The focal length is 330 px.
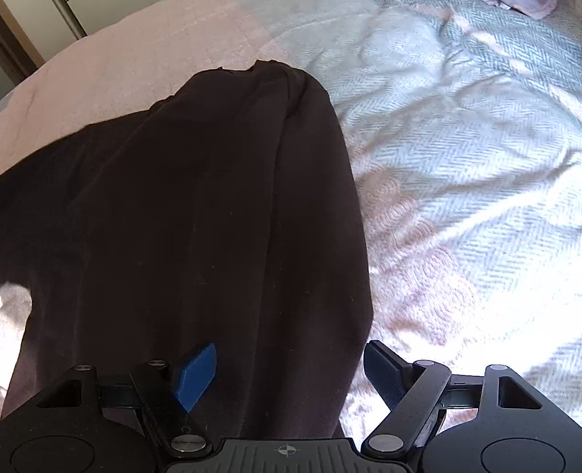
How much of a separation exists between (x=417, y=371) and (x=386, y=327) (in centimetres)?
11.5

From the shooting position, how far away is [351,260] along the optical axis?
208mm

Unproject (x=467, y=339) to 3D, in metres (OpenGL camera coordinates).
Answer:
(0.114, -0.064, -0.187)

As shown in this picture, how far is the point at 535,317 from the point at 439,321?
0.07 m

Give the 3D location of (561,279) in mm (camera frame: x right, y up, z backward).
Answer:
(202, -26, -187)

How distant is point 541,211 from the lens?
0.22m

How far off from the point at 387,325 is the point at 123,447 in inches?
7.13

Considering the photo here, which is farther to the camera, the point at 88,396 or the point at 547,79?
the point at 547,79

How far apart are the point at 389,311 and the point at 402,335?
0.058 feet

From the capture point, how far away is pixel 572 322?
0.17 m

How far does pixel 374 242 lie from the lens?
9.06 inches

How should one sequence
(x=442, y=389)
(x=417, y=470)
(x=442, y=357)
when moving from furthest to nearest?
1. (x=442, y=357)
2. (x=442, y=389)
3. (x=417, y=470)

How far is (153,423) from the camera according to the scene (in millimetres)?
59

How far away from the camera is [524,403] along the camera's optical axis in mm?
62

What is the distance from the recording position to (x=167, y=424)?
5.8cm

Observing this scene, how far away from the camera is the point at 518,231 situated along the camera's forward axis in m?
0.21

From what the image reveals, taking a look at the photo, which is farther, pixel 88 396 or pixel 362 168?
pixel 362 168

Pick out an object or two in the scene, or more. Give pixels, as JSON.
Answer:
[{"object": "pink cover", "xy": [143, 39]}, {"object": "dark brown garment", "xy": [206, 206]}, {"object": "pale blue woven cover", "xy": [490, 142]}]
